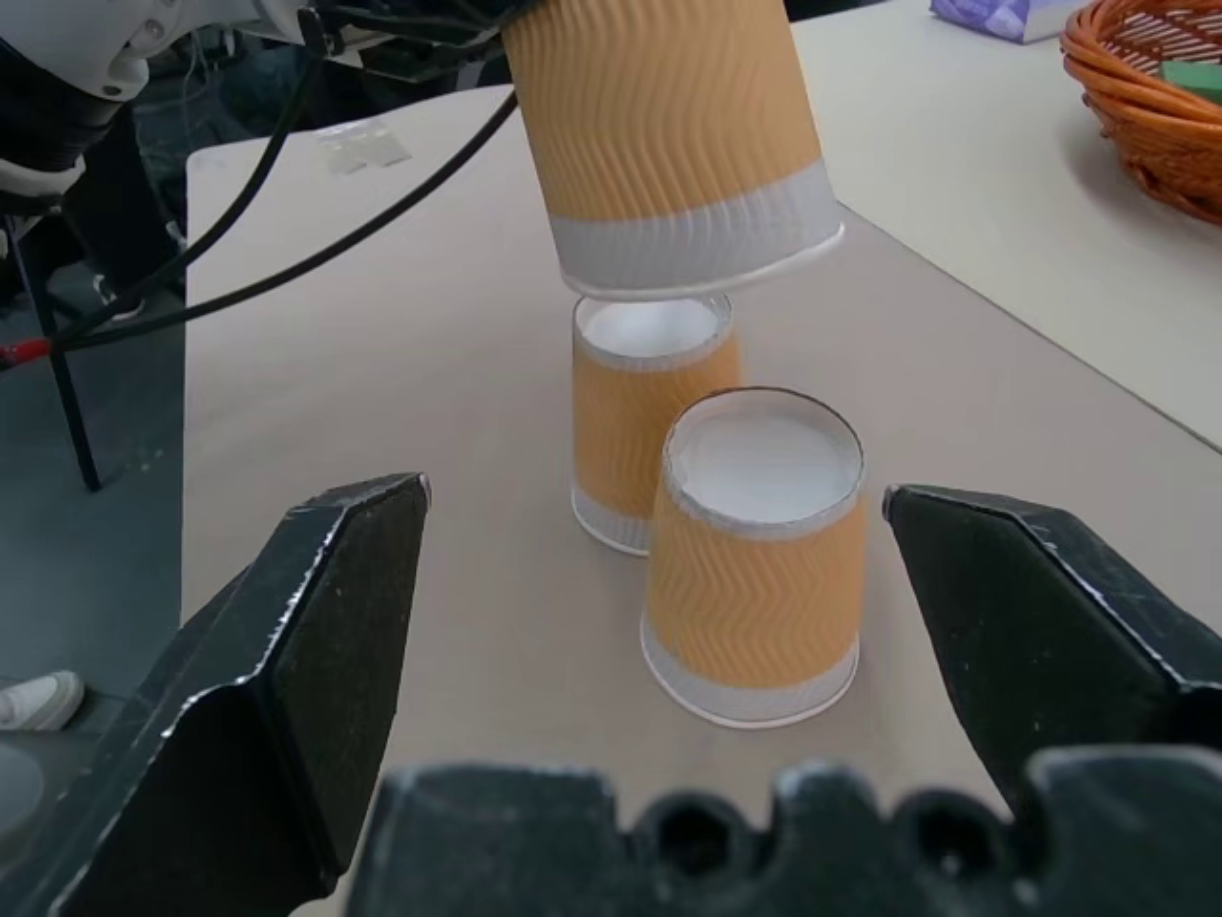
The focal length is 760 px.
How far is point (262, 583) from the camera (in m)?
0.07
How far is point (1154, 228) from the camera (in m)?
0.41
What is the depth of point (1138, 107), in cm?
39.7
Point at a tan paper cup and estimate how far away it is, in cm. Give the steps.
Location: (757, 564)
Endpoints: (653, 550), (864, 565)
Span in pixels = √((864 − 653)² + (565 − 550)²) = 212 px
Actual span ≈ 5.5 cm
Distance from the camera = focal length × actual span / span in pixels = 760 × 5.5 / 212 = 19.7 cm
